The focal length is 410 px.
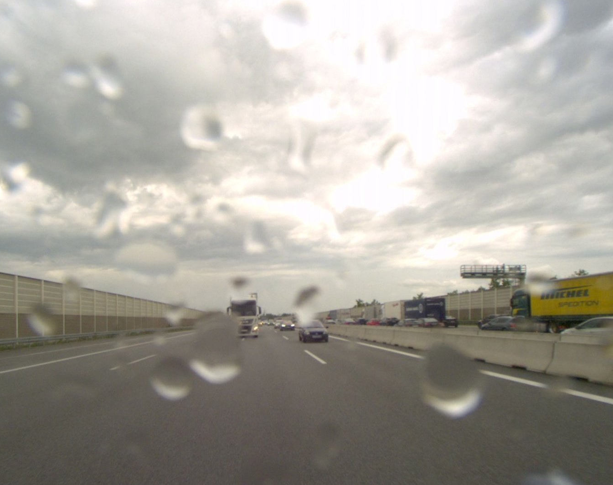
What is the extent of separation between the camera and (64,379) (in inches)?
449

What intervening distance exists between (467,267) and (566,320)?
1067 inches

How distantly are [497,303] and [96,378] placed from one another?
68.0m

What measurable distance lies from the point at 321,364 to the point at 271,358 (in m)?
3.24

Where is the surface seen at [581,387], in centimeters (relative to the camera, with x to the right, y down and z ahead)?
(575, 312, 910)

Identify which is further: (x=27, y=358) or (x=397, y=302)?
(x=397, y=302)

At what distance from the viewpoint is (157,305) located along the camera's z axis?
249 ft

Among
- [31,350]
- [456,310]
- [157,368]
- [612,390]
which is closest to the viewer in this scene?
[612,390]

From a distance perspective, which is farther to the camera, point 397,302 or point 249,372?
point 397,302

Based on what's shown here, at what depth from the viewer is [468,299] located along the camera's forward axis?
7805 cm

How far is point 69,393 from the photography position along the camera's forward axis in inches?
353

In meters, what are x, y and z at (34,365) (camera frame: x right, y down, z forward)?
(-11.30, 4.99, 15.35)

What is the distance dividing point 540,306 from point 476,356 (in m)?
22.7

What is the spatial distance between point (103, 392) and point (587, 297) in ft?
98.5

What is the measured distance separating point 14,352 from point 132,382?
1893 cm

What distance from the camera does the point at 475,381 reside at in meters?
10.1

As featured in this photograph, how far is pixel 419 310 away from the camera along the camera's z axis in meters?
55.6

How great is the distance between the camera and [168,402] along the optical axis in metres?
7.85

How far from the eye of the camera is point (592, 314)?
28.2m

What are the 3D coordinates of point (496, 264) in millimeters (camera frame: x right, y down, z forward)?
(24963, 3605, 59707)

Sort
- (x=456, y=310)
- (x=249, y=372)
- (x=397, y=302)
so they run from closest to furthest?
(x=249, y=372) → (x=397, y=302) → (x=456, y=310)

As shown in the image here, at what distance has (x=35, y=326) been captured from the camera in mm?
31876

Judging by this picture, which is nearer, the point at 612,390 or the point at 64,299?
the point at 612,390
